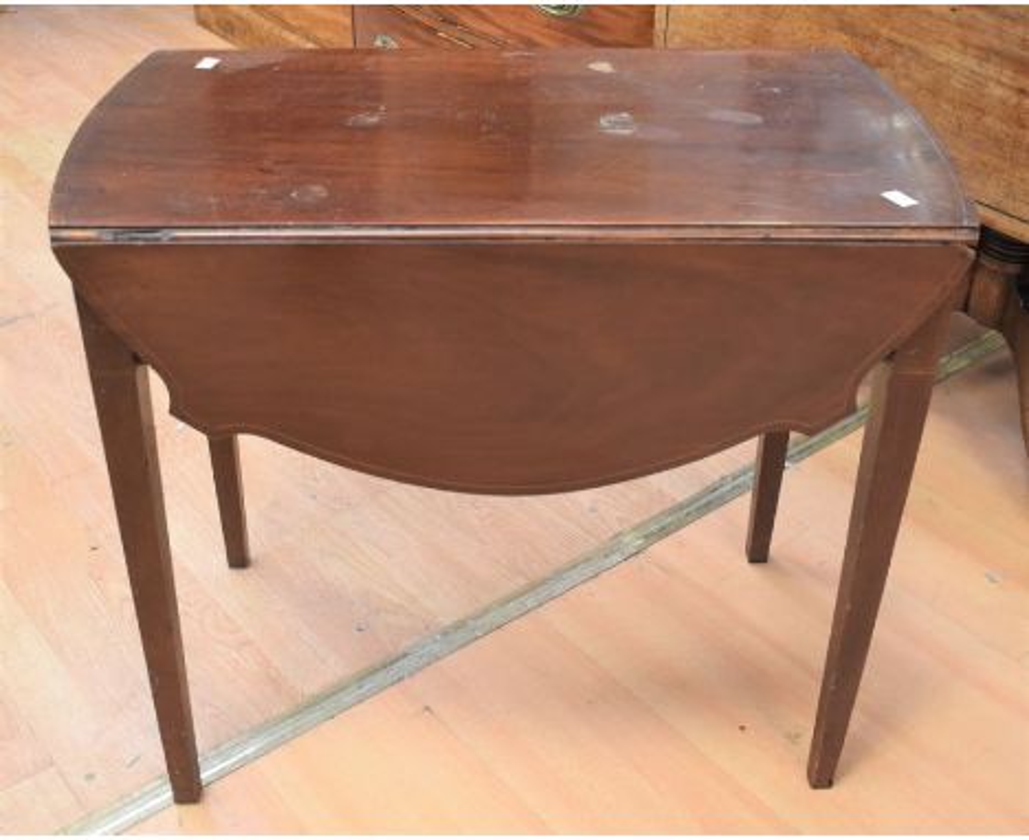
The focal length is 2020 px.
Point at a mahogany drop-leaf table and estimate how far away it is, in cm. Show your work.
Position in the image: (506, 282)
Endpoints: (71, 275), (961, 282)
Apparent size = √((961 - 71)² + (282 - 275)²) = 890 px
Physical size ≈ 78.0 cm
Distance from the camera = focal length · physical size / apparent size = 2020 · 78.0 / 890 = 177.0 cm
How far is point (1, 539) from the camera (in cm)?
245.1
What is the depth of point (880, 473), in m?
1.850
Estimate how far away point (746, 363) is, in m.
1.761
